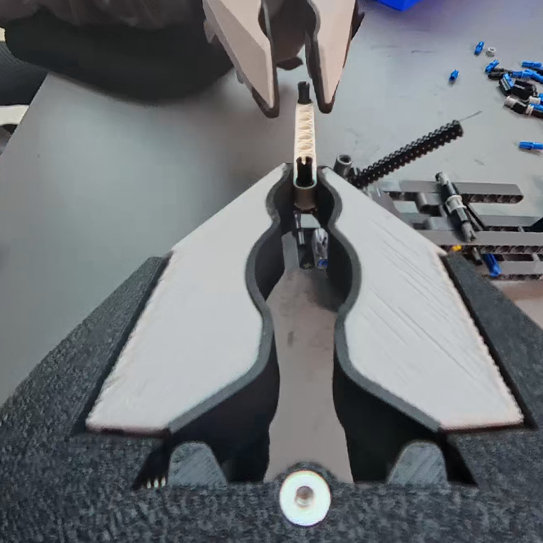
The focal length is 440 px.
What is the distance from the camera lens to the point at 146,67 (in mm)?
309

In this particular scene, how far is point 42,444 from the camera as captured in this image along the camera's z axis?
6.8cm

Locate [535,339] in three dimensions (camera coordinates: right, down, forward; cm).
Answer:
(4.6, 1.1, 7.5)

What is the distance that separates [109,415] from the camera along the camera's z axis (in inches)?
2.76

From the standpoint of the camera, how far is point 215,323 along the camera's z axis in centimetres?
8.3

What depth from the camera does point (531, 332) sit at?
0.249 ft

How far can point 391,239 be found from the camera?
0.323ft

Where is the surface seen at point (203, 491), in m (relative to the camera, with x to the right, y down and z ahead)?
(-0.008, 0.025, 0.057)

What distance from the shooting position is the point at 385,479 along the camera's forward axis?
0.184 meters

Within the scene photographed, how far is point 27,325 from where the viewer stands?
0.222 m

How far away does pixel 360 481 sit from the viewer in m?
0.185
